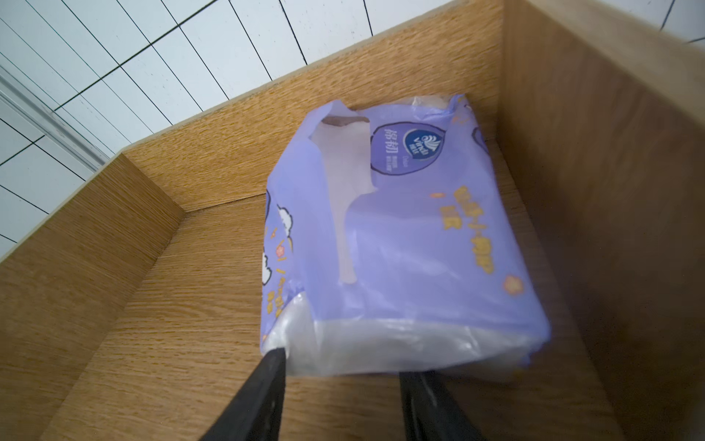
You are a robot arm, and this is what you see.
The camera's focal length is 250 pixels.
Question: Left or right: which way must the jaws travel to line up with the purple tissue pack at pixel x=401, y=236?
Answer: right

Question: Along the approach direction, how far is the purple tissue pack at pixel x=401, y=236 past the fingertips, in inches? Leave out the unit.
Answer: 0.3

